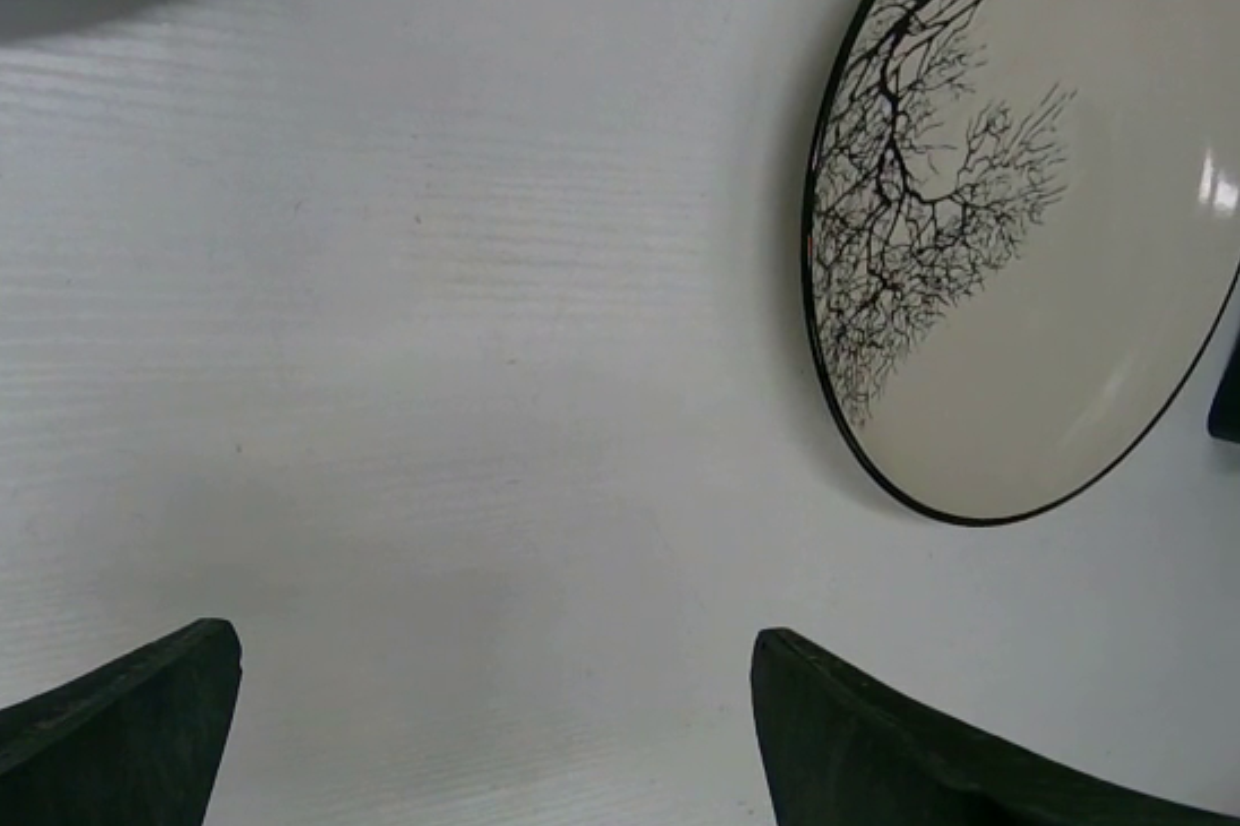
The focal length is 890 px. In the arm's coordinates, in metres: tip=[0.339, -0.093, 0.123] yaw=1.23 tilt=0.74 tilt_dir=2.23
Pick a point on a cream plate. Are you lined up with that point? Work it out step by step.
Cream plate: at (1032, 175)
Where the gripper would land if it went straight down: (334, 505)
Offset right in the picture ≈ 0.246 m
Offset up in the picture ≈ 0.097 m
Picture right, in the arm's axes = (cos(yaw), sin(yaw)) = (cos(1.23), sin(1.23)) = (0.334, 0.942)
Picture up, in the arm's axes = (-sin(yaw), cos(yaw)) = (-0.942, 0.334)
Move = offset right × picture right + offset up × picture up = 0.246 × (0.334, 0.942) + 0.097 × (-0.942, 0.334) = (-0.009, 0.264) m
Target = tip + move = (0.339, -0.093) + (-0.009, 0.264) = (0.330, 0.171) m
Distance to move = √((-0.009)² + 0.264²) = 0.264 m
Lined up (within 0.02 m)? 0.264 ≥ 0.02, so no
